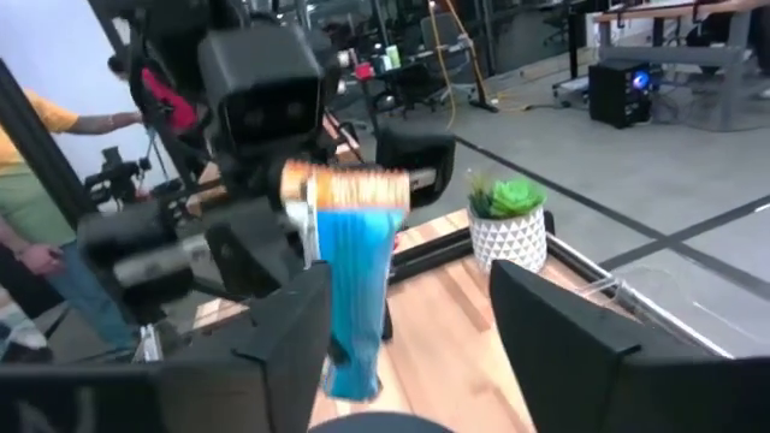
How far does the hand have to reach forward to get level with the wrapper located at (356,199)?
16 mm

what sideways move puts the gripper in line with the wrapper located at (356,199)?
18 mm left

